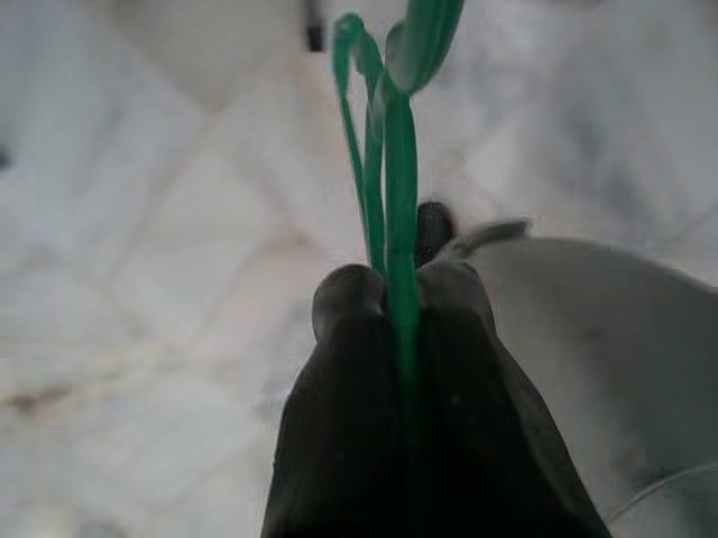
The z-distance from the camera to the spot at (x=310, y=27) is 53.9 cm.
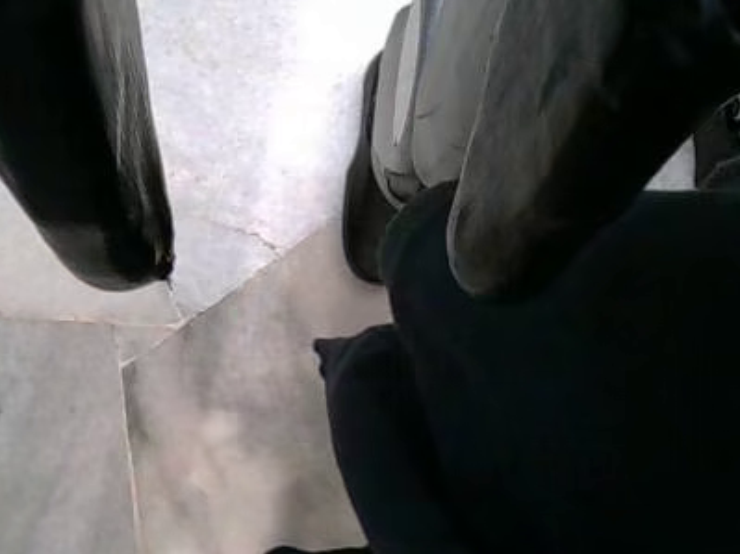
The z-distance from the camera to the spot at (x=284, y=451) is 58.5 cm.
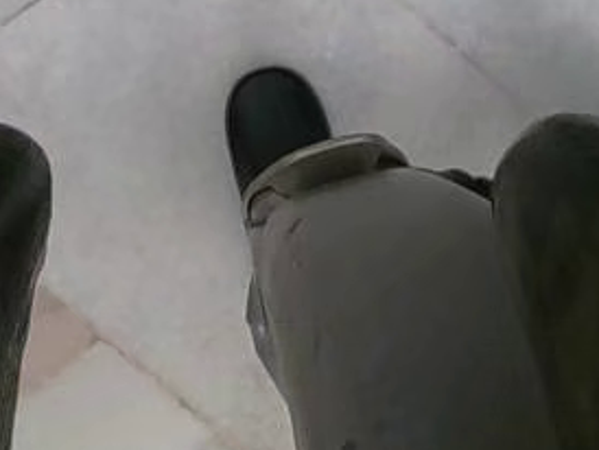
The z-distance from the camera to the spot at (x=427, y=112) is 60.2 cm.
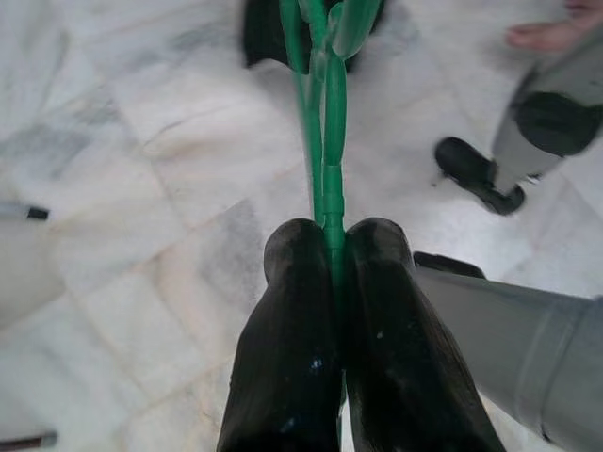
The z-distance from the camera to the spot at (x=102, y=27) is 76.6 cm.
